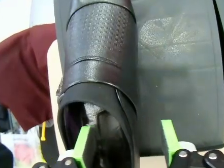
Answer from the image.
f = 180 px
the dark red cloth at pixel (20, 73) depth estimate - 64.8 centimetres
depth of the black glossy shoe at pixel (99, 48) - 16.2 centimetres
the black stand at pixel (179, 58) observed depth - 20.8 centimetres
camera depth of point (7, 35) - 169.0 centimetres
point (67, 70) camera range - 16.8 centimetres
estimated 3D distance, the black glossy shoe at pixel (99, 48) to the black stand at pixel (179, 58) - 10.3 centimetres
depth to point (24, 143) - 120.7 centimetres
